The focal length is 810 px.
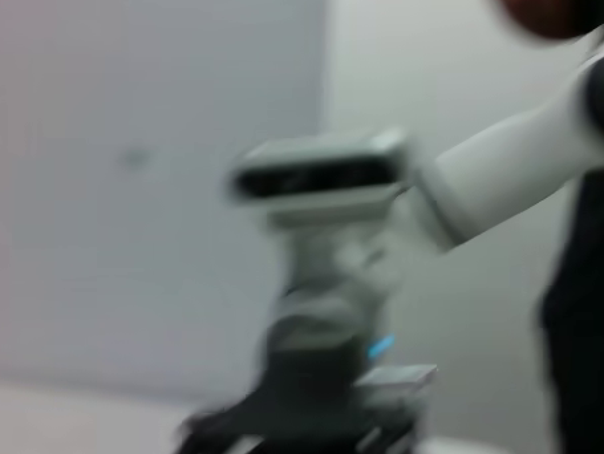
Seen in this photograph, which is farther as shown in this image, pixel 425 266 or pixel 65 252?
pixel 425 266

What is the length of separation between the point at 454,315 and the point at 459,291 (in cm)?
7.4

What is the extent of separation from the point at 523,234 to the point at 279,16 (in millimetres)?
1737

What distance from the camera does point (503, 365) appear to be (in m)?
2.46

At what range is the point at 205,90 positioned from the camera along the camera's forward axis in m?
0.84

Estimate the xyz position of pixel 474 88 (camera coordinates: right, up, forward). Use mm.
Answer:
(440, 356, 2105)

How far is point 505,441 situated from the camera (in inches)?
98.37

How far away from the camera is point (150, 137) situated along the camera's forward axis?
0.85 metres

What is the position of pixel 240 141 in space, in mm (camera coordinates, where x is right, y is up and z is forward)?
(-64, 90, 846)

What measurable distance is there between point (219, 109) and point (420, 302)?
170.4cm

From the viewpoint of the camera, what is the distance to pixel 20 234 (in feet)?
2.85

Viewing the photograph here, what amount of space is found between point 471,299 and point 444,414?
36.4cm

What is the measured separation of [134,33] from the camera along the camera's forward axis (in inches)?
32.87

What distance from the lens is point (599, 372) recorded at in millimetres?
953

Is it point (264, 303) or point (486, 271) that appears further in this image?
point (486, 271)

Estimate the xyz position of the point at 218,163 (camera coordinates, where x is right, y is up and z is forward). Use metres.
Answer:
(-0.088, 0.067, 0.850)

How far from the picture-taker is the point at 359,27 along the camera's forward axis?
6.879 feet

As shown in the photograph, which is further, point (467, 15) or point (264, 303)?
point (467, 15)

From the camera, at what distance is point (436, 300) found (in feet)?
8.04

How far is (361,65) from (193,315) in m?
1.37

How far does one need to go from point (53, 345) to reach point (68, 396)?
2.44 inches
